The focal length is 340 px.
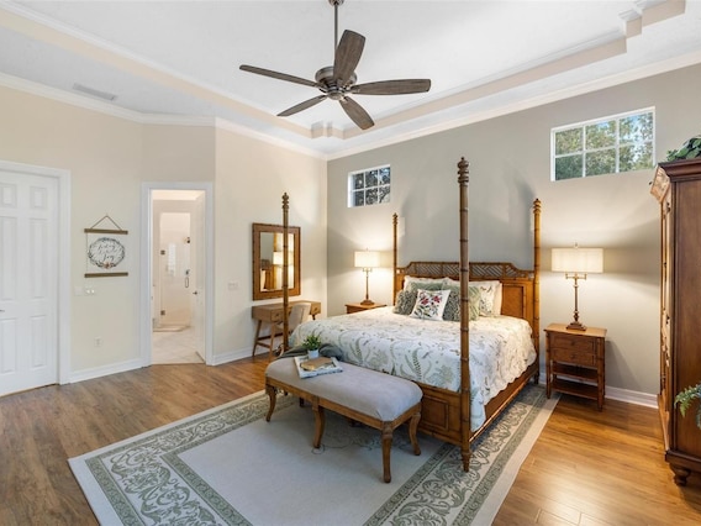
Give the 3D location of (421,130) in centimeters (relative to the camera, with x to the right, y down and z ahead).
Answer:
(104, -195, 499)

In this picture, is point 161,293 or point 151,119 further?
point 161,293

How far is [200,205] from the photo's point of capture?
5000mm

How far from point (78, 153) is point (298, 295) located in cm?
349

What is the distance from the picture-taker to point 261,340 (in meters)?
5.29

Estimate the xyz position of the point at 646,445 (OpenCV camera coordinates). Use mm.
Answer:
(2327, 1434, 2670)

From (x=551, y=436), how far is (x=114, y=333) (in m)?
4.96

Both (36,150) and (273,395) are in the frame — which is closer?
(273,395)

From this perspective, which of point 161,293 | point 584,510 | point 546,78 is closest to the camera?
point 584,510

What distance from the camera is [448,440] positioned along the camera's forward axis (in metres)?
2.49

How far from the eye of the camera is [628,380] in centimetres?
347

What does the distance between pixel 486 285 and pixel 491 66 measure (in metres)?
2.44

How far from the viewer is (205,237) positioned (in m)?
4.76

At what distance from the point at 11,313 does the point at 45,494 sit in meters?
2.48

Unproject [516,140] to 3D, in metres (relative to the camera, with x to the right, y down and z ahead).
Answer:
(2.03, -1.50, 4.15)

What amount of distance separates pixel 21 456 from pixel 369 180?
5.16m

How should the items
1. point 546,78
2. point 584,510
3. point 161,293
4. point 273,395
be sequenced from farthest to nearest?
point 161,293
point 546,78
point 273,395
point 584,510

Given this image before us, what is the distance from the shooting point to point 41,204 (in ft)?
12.6

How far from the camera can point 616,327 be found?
3.53m

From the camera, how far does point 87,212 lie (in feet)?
13.5

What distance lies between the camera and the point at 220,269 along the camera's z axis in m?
4.78

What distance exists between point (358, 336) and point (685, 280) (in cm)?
235

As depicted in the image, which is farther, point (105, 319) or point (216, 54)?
point (105, 319)
